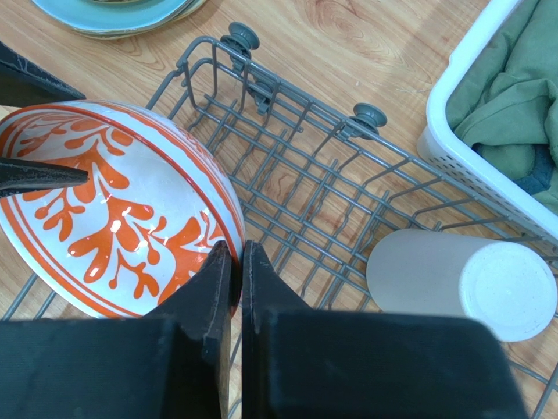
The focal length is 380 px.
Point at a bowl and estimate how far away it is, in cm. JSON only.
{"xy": [115, 236], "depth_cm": 19.8}
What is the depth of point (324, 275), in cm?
36.7
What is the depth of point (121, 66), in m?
0.39
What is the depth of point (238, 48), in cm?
30.0
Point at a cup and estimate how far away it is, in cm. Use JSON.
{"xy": [440, 274], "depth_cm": 24.2}
